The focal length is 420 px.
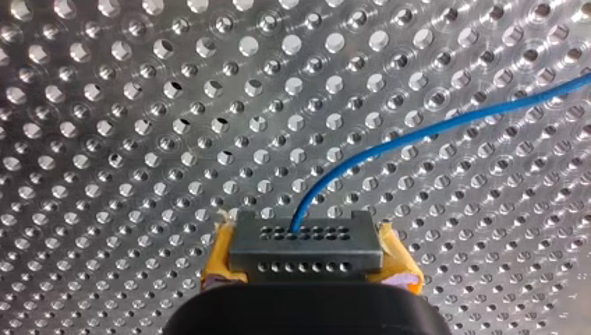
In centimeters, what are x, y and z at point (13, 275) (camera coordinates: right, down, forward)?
(-19.5, 6.6, 28.8)

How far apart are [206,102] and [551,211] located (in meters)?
0.206

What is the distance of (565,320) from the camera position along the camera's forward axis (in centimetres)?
30.3

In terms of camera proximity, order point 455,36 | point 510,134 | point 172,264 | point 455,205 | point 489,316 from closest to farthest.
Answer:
point 455,36 → point 510,134 → point 455,205 → point 172,264 → point 489,316

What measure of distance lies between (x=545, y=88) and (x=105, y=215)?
25.4cm

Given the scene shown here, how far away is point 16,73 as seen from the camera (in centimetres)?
20.5

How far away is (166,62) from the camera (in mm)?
201

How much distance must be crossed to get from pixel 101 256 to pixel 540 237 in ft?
0.917

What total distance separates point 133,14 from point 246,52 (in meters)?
0.052

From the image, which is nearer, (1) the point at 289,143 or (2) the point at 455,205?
(1) the point at 289,143

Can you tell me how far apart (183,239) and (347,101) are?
13.6cm

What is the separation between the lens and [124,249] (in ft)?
0.891

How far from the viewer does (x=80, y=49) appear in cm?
19.8

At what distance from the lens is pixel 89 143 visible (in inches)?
8.97

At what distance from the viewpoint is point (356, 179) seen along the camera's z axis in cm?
23.6

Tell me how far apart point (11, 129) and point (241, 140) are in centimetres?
12.2

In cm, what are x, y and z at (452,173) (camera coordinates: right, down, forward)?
(8.6, -0.3, 23.3)

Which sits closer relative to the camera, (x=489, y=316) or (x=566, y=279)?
(x=566, y=279)

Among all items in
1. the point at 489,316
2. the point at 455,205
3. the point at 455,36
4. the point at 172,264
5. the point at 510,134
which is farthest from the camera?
the point at 489,316

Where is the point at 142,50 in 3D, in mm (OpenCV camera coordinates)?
(-73, -60, 198)

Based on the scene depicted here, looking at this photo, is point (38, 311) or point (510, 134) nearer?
point (510, 134)

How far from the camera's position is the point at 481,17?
0.186m

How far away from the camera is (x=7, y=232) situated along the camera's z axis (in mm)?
266
